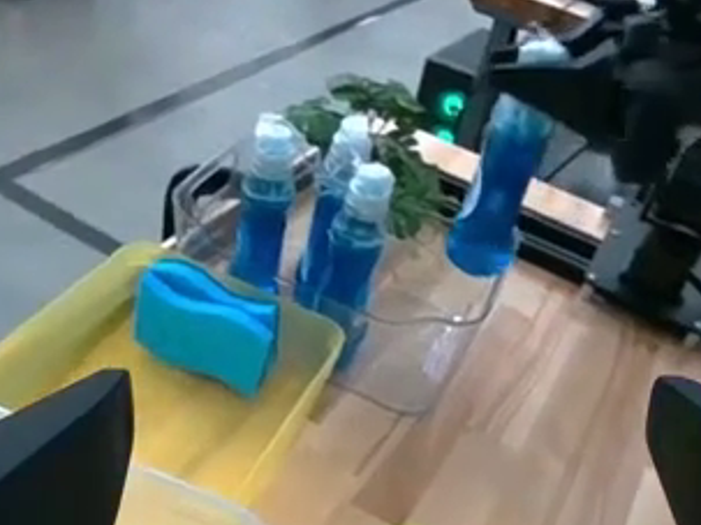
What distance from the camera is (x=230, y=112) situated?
279.2cm

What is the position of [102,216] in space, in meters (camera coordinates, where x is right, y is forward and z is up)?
(-0.706, 2.123, 0.131)

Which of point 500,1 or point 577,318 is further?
point 500,1

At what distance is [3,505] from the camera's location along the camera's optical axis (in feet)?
0.232

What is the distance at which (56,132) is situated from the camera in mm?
2436

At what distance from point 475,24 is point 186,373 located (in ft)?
13.048

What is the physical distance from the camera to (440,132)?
219.7cm

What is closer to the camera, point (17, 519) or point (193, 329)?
point (17, 519)

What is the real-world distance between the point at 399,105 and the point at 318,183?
21.6 centimetres

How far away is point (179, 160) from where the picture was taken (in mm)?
2446

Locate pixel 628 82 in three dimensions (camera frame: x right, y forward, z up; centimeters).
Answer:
(15.6, 42.7, 10.2)

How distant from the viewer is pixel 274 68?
10.450 ft

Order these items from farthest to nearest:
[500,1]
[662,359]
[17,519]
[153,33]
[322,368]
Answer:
[153,33]
[500,1]
[662,359]
[322,368]
[17,519]

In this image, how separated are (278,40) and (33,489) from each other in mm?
3560

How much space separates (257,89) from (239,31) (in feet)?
1.967

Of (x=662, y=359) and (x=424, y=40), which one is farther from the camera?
(x=424, y=40)

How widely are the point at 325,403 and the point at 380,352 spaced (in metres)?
0.079

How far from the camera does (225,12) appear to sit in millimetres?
3610

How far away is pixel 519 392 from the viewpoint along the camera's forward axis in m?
0.628

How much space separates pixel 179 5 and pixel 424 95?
1847 millimetres

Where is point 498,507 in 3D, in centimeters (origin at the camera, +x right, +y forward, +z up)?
(10.4, 52.7, -17.4)

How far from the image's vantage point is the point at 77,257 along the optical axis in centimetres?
195.8

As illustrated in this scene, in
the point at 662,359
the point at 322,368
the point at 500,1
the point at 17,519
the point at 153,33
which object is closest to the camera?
the point at 17,519
